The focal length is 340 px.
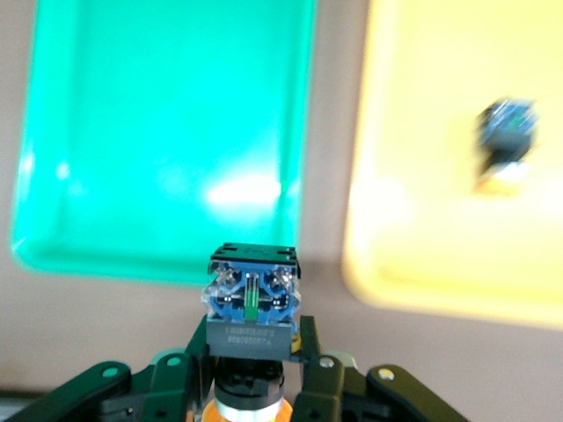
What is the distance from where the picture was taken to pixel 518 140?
0.288 metres

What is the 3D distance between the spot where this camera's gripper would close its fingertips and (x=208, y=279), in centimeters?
13.9

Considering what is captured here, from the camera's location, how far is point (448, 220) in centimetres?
31.3

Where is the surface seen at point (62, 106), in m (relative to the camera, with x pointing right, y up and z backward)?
(-0.211, 0.101, -0.323)

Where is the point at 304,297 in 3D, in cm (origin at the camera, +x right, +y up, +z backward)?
(1.9, -7.8, -31.3)

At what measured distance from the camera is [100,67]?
328mm

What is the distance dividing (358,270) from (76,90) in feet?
1.048

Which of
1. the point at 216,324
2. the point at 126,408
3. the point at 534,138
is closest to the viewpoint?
the point at 126,408

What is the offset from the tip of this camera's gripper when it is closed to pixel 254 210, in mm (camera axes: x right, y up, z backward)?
(-16, 61, -152)

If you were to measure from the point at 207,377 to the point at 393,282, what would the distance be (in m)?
0.214

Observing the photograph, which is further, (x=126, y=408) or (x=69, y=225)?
(x=69, y=225)

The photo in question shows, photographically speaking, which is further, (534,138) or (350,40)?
(350,40)

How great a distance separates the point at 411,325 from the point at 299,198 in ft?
0.508

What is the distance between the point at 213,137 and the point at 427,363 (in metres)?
0.287

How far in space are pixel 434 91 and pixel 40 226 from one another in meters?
0.387

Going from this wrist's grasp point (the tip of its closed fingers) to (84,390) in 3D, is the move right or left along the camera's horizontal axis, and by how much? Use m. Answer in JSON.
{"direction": "left", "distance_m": 0.049}

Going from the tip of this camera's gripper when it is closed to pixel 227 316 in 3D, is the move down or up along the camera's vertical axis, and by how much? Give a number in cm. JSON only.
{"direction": "up", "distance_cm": 2.0}

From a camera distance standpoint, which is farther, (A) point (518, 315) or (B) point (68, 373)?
(B) point (68, 373)

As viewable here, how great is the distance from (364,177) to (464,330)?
0.166 meters

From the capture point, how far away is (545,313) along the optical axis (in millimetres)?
293

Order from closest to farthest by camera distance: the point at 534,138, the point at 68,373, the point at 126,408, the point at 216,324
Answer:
the point at 126,408, the point at 216,324, the point at 534,138, the point at 68,373

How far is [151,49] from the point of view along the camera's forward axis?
1.073 ft

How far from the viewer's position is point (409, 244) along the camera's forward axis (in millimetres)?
314

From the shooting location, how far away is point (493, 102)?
12.45 inches

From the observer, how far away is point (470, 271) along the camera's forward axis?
12.28 inches

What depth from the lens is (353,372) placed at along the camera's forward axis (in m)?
0.119

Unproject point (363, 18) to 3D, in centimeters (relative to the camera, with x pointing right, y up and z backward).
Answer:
(7.7, 18.6, -32.4)
